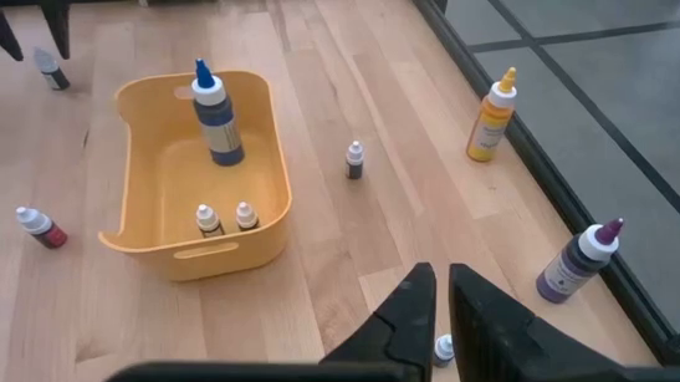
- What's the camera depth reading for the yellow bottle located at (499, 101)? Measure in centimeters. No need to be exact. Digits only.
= 43
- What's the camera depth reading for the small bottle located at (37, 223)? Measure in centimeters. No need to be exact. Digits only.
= 34
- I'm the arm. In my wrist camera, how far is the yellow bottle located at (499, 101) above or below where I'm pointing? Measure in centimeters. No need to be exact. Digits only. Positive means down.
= -3
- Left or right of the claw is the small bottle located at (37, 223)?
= left
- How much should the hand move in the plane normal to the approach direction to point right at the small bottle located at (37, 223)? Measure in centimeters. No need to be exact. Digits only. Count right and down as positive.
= -32, 6
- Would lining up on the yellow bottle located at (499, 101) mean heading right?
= Yes
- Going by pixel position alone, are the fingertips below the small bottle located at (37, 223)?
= Yes
